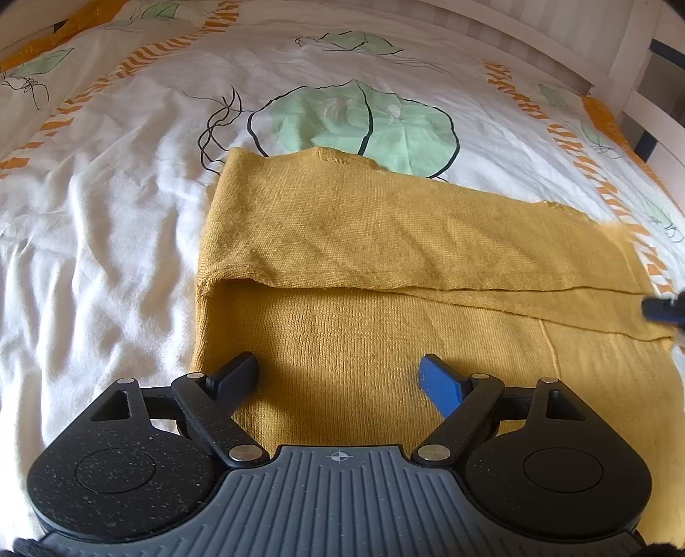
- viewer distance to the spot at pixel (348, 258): 6.9 inches
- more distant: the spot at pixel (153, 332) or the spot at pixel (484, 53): The spot at pixel (484, 53)
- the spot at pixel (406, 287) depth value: 6.8 inches
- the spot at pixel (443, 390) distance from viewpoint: 4.4 inches
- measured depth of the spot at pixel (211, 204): 7.8 inches
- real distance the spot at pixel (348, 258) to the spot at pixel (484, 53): 41.6 inches
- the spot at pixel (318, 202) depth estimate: 8.0 inches
